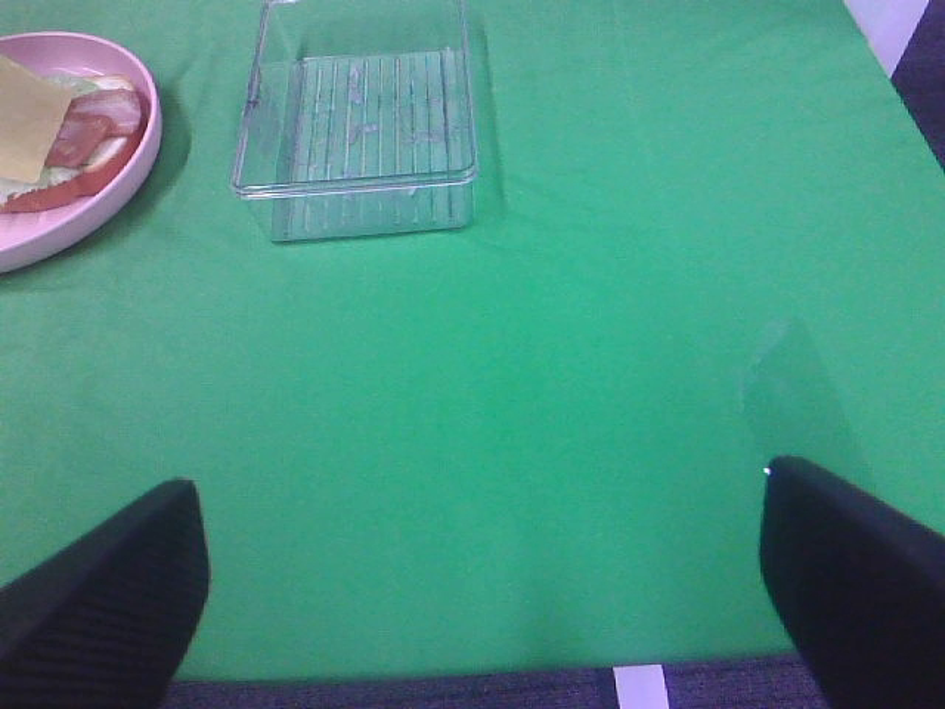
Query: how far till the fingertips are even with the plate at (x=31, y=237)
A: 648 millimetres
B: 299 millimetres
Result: B: 299 millimetres
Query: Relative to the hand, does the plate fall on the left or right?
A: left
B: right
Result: A: left
